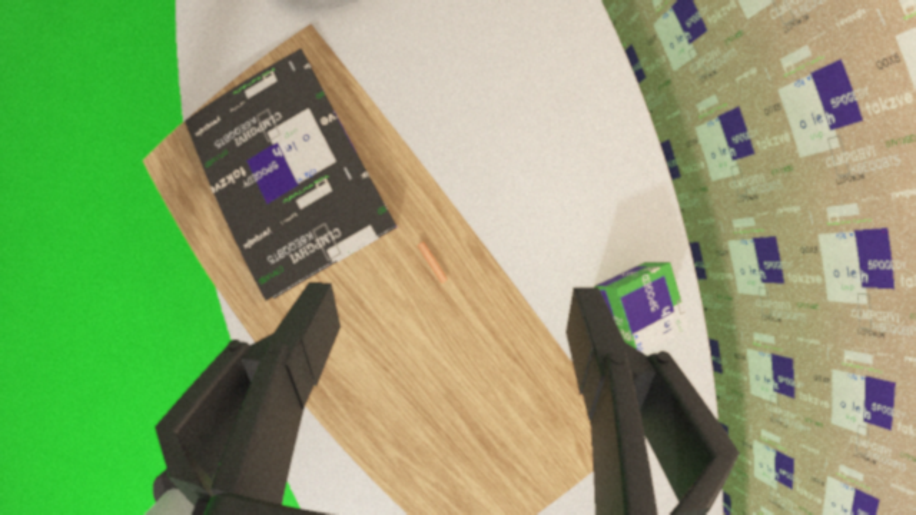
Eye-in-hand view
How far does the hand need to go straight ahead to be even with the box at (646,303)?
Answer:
19.4 cm
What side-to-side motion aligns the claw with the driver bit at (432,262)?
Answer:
Left 3.3 cm
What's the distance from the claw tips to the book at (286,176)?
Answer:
29.0 cm
